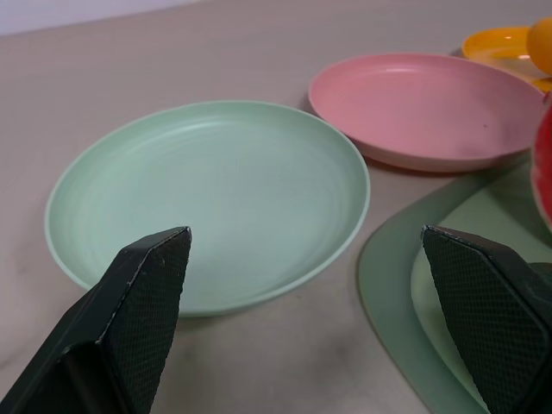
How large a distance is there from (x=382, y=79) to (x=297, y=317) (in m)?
0.272

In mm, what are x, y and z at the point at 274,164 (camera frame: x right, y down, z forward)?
(-1, -33, 253)

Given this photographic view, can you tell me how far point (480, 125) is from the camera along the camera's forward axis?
0.931 feet

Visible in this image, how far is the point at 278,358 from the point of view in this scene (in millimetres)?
154

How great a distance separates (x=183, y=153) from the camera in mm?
267

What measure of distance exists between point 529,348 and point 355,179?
166mm

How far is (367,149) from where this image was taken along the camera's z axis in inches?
9.56

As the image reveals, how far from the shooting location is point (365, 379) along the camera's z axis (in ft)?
0.479

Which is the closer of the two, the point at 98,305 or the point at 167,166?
the point at 98,305

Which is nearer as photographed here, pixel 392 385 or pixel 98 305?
pixel 98 305

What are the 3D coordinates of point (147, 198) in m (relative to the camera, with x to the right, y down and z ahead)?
(-0.087, -0.007, 0.230)

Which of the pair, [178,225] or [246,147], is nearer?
[178,225]

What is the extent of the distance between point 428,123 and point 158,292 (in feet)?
0.910

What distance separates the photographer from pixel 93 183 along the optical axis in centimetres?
23.4

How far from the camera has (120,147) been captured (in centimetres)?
25.7

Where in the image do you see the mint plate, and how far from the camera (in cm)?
(208, 198), 23.0 cm

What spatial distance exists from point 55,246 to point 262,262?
4.24 inches

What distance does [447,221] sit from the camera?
0.673 feet
